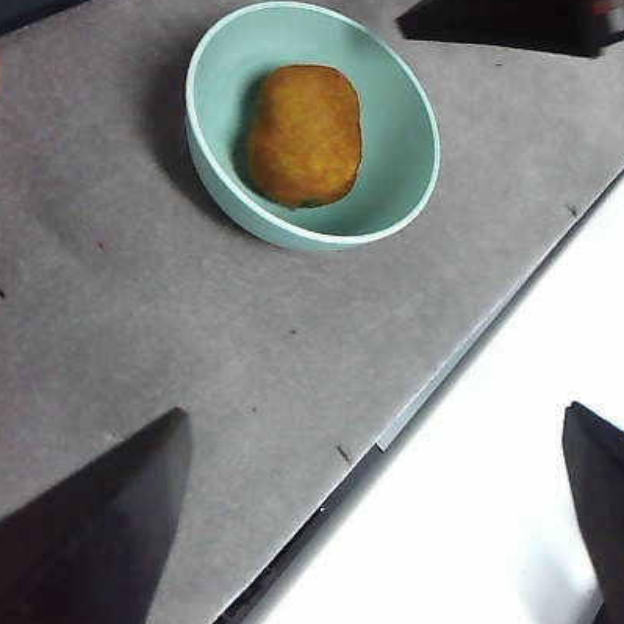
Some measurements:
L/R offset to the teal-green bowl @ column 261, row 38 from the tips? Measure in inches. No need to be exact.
Left by 2 in

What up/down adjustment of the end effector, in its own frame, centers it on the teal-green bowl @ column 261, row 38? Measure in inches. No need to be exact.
Up by 2 in

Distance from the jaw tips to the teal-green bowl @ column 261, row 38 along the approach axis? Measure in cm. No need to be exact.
25 cm

